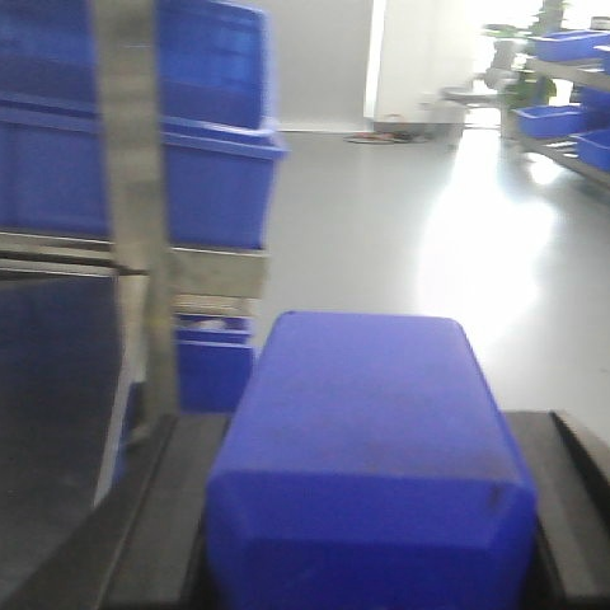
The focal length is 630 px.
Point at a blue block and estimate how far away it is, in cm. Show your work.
Position in the image: (370, 444)
Opposite edges: (216, 460), (522, 460)
Apparent size = 522 − 216 = 306 px
Real size ≈ 3.8 cm
Distance = focal length × real size / apparent size = 630 × 3.8 / 306 = 7.8 cm
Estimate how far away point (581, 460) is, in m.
0.094
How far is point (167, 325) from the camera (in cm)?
75.1
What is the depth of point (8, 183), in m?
0.745
